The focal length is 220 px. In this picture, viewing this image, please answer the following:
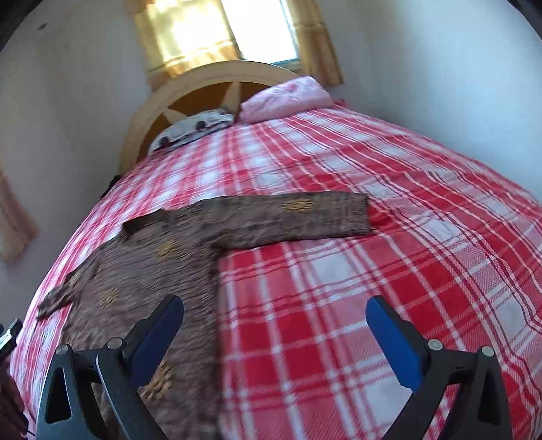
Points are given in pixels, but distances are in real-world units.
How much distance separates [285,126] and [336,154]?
19.32 inches

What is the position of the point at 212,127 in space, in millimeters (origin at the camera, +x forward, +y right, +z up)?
(1330, -382, 610)

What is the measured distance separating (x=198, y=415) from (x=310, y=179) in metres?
0.460

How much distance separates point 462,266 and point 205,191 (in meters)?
0.573

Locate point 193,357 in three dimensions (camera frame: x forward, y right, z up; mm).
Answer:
(194, -84, -145)

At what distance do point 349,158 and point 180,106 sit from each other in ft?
4.971

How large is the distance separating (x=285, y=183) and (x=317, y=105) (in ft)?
3.100

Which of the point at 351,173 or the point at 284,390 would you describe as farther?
the point at 351,173

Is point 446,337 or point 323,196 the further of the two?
point 323,196

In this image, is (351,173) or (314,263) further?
(351,173)

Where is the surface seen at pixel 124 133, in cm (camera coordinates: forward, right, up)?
(154.1, -128.2, 78.4)

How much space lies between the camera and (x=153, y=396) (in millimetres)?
160

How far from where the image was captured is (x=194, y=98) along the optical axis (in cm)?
146.8

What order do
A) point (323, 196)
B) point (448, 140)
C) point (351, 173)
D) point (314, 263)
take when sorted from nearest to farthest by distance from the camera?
point (314, 263) → point (323, 196) → point (351, 173) → point (448, 140)

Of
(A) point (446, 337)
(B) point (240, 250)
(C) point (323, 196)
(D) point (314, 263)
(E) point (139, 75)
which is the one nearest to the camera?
(A) point (446, 337)

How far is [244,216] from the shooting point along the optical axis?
0.400 meters

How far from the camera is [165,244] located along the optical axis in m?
0.407

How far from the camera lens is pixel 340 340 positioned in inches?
6.86

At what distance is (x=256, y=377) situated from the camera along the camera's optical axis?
0.167 metres

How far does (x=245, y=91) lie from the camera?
4.918ft

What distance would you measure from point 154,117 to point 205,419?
1915 mm

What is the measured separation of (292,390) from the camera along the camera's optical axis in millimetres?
150

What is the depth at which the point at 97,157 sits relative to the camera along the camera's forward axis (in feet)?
5.170
